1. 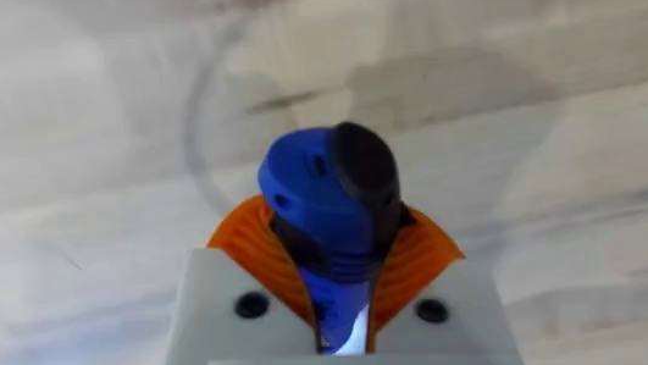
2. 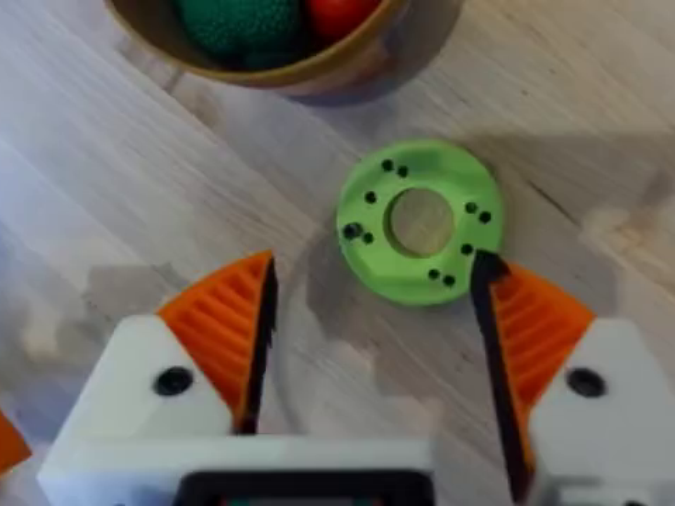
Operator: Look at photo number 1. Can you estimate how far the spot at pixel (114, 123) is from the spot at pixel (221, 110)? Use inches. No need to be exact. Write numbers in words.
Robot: three inches
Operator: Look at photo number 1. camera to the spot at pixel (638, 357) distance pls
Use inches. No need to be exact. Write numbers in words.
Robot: fourteen inches
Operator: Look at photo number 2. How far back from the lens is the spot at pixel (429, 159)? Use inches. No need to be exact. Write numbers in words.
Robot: ten inches
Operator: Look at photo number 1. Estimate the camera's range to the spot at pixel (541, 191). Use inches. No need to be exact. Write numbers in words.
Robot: twelve inches
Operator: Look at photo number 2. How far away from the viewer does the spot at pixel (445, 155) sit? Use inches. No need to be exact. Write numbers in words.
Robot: ten inches
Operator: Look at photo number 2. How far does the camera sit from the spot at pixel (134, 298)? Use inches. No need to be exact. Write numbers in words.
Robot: thirteen inches
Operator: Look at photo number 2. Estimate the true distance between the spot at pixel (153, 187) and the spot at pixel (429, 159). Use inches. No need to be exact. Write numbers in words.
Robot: seven inches
